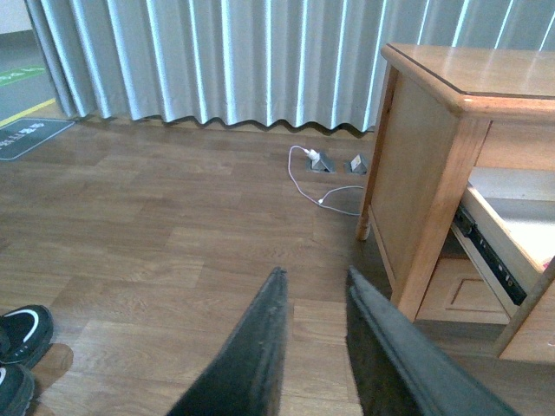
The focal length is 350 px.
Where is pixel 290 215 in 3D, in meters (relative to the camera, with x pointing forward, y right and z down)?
(1.111, 0.045, 0.007)

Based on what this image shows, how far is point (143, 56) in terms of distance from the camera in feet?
5.078

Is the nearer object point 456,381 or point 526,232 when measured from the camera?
point 456,381

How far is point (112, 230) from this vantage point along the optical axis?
1020mm

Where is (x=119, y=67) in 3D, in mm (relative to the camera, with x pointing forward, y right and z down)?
(1568, -721, -667)

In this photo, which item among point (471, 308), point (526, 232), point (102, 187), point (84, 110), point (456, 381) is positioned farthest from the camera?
point (84, 110)

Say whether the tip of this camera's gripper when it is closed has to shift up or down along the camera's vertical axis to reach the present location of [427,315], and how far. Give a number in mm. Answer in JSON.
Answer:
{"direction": "down", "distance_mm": 160}

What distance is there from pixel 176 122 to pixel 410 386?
1.851 meters

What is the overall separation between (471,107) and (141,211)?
976 mm

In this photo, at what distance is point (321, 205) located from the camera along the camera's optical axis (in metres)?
1.165

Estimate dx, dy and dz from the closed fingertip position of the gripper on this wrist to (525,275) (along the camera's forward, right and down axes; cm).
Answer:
(25.4, 24.9, 4.3)

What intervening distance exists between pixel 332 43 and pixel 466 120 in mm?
1233

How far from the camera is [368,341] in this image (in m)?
0.075

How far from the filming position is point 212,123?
70.10 inches

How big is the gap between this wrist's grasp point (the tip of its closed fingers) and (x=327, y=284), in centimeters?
78.7

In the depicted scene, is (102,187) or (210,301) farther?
(102,187)

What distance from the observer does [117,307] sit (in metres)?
0.786

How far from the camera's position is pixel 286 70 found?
1.577 meters

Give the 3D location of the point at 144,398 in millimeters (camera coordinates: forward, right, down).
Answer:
(611, -236, 330)

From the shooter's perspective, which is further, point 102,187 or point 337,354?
point 102,187

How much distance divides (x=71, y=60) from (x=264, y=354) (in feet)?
6.260

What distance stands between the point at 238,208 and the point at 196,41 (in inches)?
32.47

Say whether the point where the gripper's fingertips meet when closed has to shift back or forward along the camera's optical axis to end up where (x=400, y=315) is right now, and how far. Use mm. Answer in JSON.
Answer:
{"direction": "back", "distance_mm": 23}

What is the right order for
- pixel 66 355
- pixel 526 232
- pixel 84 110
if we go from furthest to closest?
pixel 84 110
pixel 66 355
pixel 526 232

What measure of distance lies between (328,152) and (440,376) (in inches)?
59.31

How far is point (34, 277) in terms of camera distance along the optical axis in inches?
33.62

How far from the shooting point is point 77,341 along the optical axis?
70.4 cm
